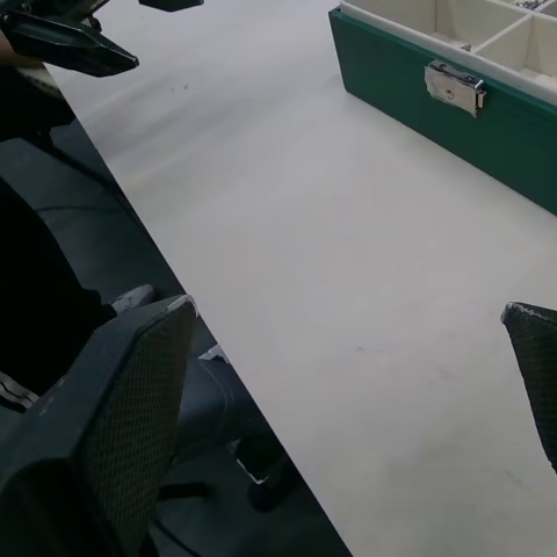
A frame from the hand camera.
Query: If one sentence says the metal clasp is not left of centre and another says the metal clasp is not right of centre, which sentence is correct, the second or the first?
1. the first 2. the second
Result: 1
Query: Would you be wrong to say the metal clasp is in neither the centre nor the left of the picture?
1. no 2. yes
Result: 1
